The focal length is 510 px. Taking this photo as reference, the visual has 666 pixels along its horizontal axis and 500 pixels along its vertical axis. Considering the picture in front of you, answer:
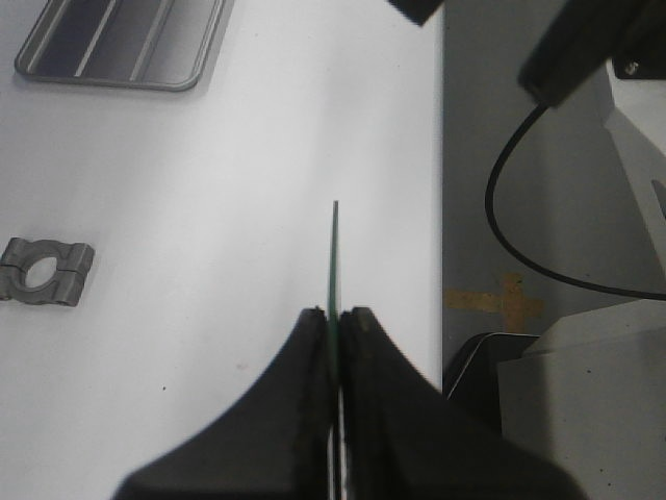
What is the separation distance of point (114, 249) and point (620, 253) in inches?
39.49

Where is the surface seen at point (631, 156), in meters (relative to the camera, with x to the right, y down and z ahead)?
(0.207, -0.050, 0.360)

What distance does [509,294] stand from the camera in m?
1.000

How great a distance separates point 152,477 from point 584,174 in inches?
47.97

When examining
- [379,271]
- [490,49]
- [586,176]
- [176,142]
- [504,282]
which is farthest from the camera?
[490,49]

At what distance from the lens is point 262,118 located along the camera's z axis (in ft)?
1.230

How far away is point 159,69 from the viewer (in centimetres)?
39.6

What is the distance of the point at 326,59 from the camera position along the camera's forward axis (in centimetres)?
40.0

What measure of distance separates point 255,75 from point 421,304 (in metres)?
0.217

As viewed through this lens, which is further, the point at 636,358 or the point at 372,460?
the point at 636,358

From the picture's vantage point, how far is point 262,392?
78 mm

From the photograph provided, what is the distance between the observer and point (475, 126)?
118.8 centimetres

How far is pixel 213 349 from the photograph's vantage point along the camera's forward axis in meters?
0.296

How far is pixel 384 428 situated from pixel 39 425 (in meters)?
0.281

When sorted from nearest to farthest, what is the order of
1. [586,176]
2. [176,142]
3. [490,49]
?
[176,142], [586,176], [490,49]

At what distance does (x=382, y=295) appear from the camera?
1.012 ft

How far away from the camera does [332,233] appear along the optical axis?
0.326m

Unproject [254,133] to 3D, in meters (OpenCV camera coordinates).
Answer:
(-0.057, -0.068, 0.368)

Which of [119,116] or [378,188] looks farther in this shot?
[119,116]

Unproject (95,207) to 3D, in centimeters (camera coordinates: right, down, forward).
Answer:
(-15.8, -1.4, 34.2)

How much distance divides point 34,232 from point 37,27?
0.603 ft

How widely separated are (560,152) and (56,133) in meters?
1.057
